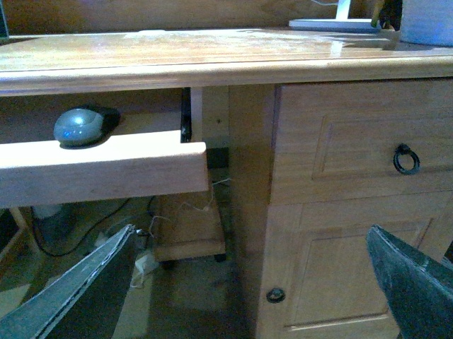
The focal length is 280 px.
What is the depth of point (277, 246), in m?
0.51
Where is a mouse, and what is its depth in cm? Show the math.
Pixel: (82, 126)
Opposite edges: (54, 128), (117, 124)
Size in pixels = √((117 - 54)² + (128 - 124)²) = 63 px
Actual size ≈ 6.9 cm
Distance = focal length · actual size / size in pixels = 280 · 6.9 / 63 = 30.7 cm
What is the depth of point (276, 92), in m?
0.37
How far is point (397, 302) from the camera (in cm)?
8.6
